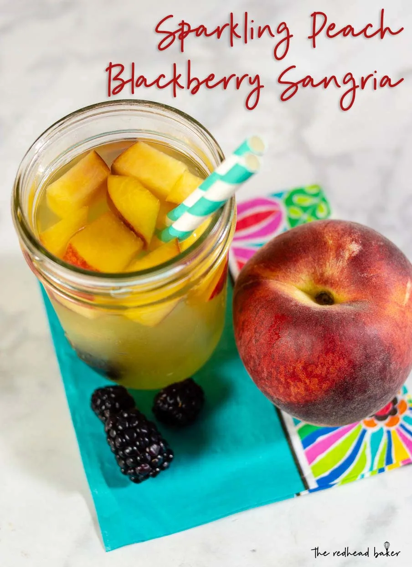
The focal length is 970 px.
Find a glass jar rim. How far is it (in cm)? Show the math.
Location: (115, 277)
Edges: (13, 194), (231, 213)
Size in pixels = sqrt((231 - 13)**2 + (213 - 194)**2) = 219 px
Actual size ~ 8.6 cm
Distance = focal length * actual size / size in pixels = 970 * 8.6 / 219 = 38.1 cm
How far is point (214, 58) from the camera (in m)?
0.589
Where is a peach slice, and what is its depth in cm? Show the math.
Location: (103, 245)
Edges: (63, 256), (139, 238)
Size in pixels = sqrt((139 - 63)**2 + (256 - 238)**2) = 78 px
Actual size ~ 3.2 cm
Distance = focal length * actual size / size in pixels = 970 * 3.2 / 78 = 39.8 cm
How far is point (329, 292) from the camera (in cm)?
41.7
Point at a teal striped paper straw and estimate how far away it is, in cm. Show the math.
Location: (211, 199)
Edges: (162, 241), (256, 157)
Size in pixels = sqrt((256 - 162)**2 + (241 - 157)**2) = 126 px
Actual size ~ 4.6 cm
Distance = focal length * actual size / size in pixels = 970 * 4.6 / 126 = 35.4 cm
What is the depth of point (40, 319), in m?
0.494
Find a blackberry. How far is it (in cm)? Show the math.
Location: (137, 445)
Edges: (115, 414), (157, 474)
Size in pixels = sqrt((157 - 115)**2 + (474 - 414)**2) = 73 px
Actual size ~ 3.2 cm
Distance = focal length * actual size / size in pixels = 970 * 3.2 / 73 = 42.5 cm
